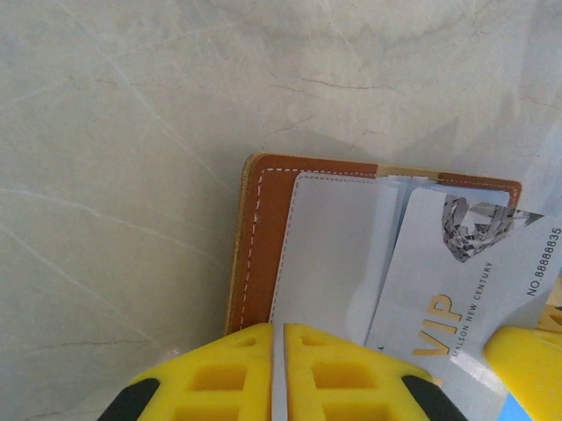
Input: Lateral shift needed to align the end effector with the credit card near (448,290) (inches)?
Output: Just about 2 inches right.
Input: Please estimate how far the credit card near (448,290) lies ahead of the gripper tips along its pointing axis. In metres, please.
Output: 0.03 metres in the pointing direction.
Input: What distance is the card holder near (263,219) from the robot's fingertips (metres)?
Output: Looks like 0.03 metres.
